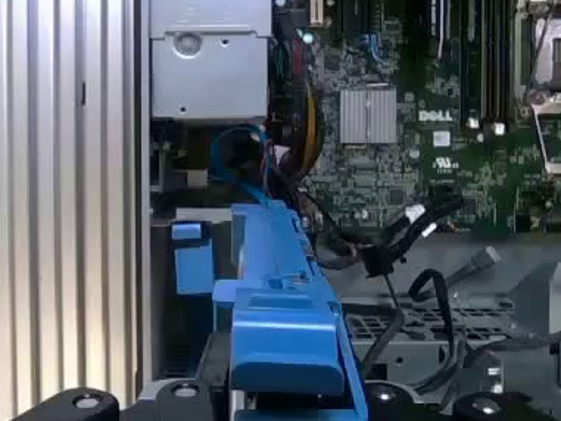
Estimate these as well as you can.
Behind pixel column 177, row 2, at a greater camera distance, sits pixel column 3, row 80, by 15.9 centimeters.
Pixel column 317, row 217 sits 45.7 centimeters from the camera.
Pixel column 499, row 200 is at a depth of 47.8 centimeters.
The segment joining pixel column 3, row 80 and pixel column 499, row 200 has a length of 41.6 centimeters.
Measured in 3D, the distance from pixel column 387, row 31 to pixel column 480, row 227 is 17.2 centimeters.
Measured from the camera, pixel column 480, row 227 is 48.0 centimeters away.
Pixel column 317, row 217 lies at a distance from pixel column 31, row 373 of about 27.7 centimeters.
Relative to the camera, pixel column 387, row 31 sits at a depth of 45.5 centimeters.
